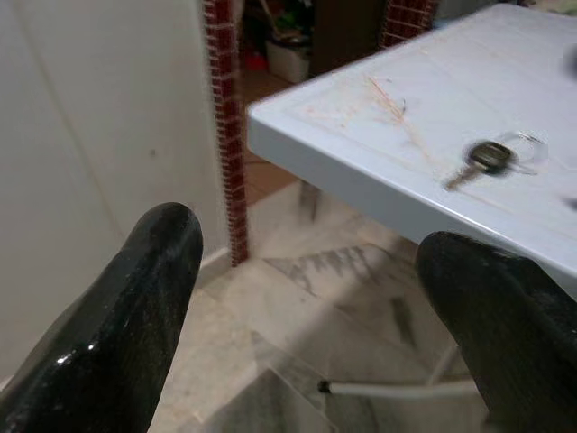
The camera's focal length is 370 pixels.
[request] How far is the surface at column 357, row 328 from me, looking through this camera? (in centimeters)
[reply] 96.2
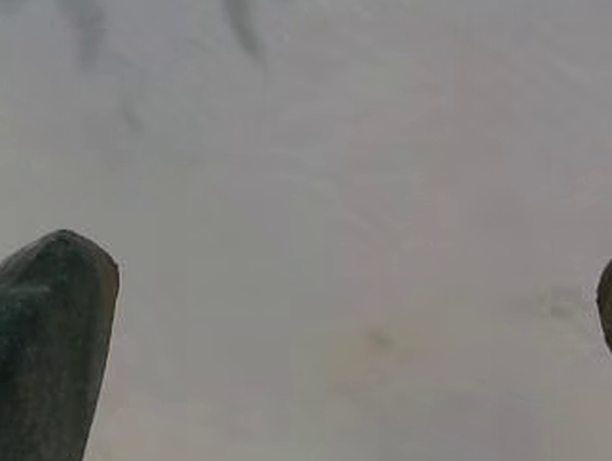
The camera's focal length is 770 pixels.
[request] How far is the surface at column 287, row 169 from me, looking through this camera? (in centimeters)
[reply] 33.6
